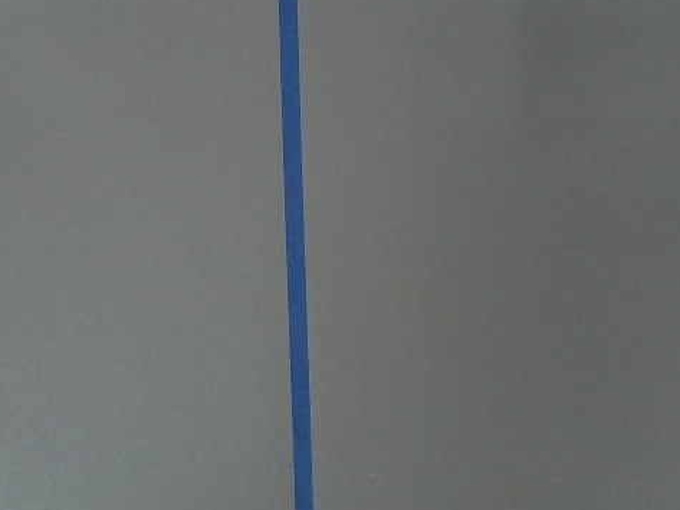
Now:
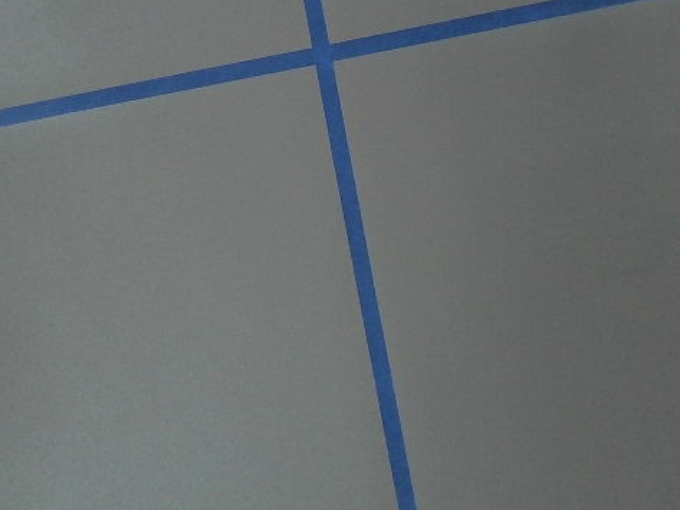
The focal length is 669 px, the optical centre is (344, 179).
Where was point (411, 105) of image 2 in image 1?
[371, 39]
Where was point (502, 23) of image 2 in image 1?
out of view
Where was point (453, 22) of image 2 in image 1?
out of view
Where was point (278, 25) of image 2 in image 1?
out of view
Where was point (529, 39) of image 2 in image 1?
out of view
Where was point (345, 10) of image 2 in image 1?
out of view
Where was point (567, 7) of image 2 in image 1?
out of view
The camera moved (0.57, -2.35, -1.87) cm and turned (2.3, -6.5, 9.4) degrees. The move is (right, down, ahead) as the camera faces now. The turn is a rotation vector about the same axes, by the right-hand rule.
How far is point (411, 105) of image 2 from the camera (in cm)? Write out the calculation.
In image 1: (371, 39)
Lens distortion: small
Corrected for the turn = (371, 39) rotated by (-2.3, 6.5, -9.4) degrees = (426, 57)
Shift in y = 57 − 105 = -48 px
Pixels from centre = 57 − 179 = -122 px
Depth = (focal length × move down − pixels from centre × move ahead) ÷ shift = (669 × (-2.35) − (-122) × (-1.87)) ÷ (-48) = (-1572.15 − 228.14) ÷ (-48) = -1800.29 ÷ (-48) = 37.5 cm
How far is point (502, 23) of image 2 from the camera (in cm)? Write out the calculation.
In image 1: out of view, so can't triangulate
Depth by eye ≈ 37.7 cm
